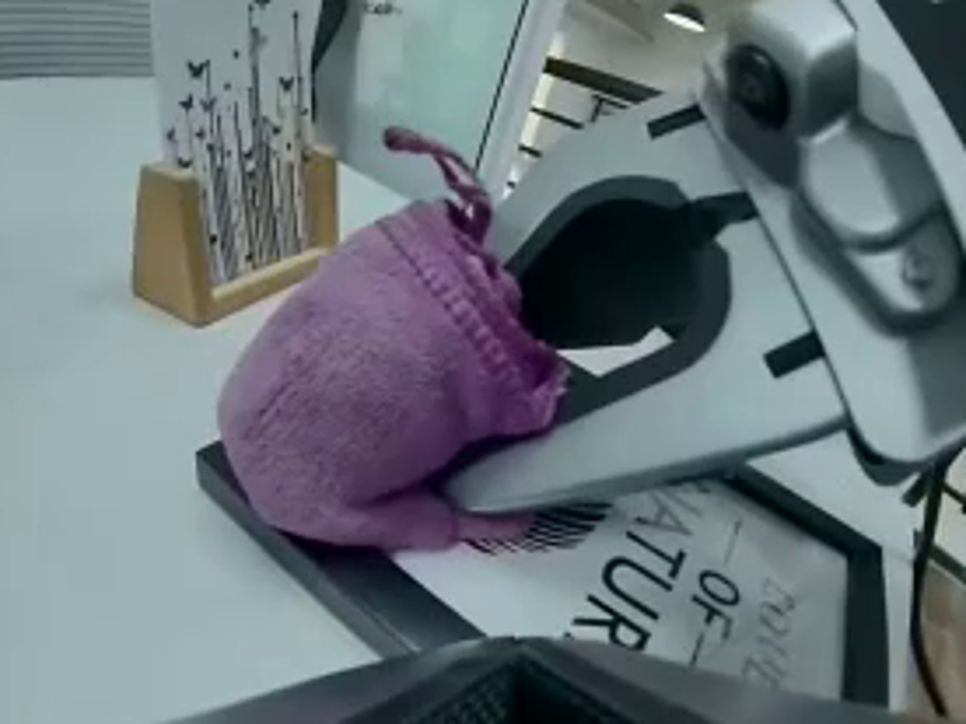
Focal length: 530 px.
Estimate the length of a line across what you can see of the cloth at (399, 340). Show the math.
Real size ≈ 7.1 cm
Edges: (255, 337), (549, 344)
Size in pixels = √((549 - 255)² + (344 - 337)²) = 294 px
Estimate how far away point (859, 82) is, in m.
0.100
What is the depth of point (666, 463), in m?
0.122
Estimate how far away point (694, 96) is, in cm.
13.6
